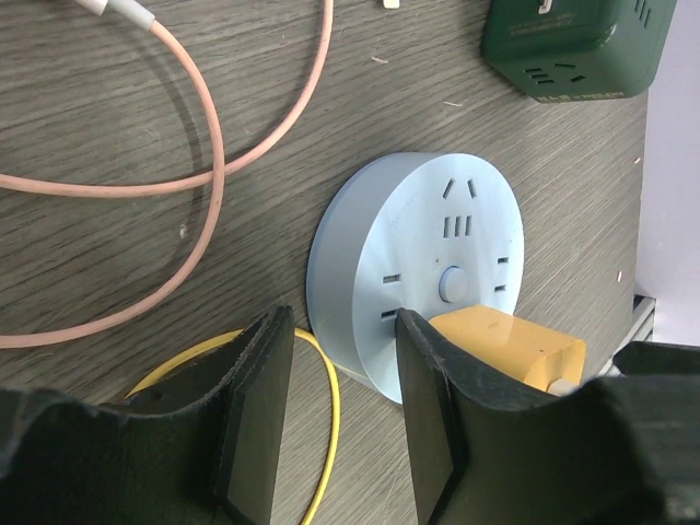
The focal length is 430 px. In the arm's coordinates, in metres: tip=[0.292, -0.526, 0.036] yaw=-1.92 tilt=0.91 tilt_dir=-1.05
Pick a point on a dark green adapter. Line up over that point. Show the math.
Dark green adapter: at (562, 49)
Spot straight below the gripper: (341, 317)
Error right in the image ≈ 0.093 m
Error up in the image ≈ 0.096 m
Image right, in the arm's axes = (cos(yaw), sin(yaw)) = (cos(-1.92), sin(-1.92)) = (-0.342, -0.940)
Image up, in the arm's axes = (-sin(yaw), cos(yaw)) = (0.940, -0.342)
Move = error right · image right + error up · image up = 0.093 · (-0.342, -0.940) + 0.096 · (0.940, -0.342) = (0.058, -0.120) m
Target = tip + move = (0.292, -0.526) + (0.058, -0.120) = (0.350, -0.646) m
Length of the move = √(0.058² + (-0.120)²) = 0.133 m
Already lined up (within 0.02 m)? 0.133 ≥ 0.02, so no
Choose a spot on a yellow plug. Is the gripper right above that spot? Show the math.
Yellow plug: at (538, 356)
Spot straight below the gripper: (341, 317)
Error right in the image ≈ 0.033 m
Error up in the image ≈ -0.005 m
Image right, in the arm's axes = (cos(yaw), sin(yaw)) = (cos(-1.92), sin(-1.92)) = (-0.342, -0.940)
Image up, in the arm's axes = (-sin(yaw), cos(yaw)) = (0.940, -0.342)
Move = error right · image right + error up · image up = 0.033 · (-0.342, -0.940) + (-0.005) · (0.940, -0.342) = (-0.016, -0.029) m
Target = tip + move = (0.292, -0.526) + (-0.016, -0.029) = (0.276, -0.555) m
Length of the move = √((-0.016)² + (-0.029)²) = 0.033 m
Lined up (within 0.02 m)? 0.033 ≥ 0.02, so no
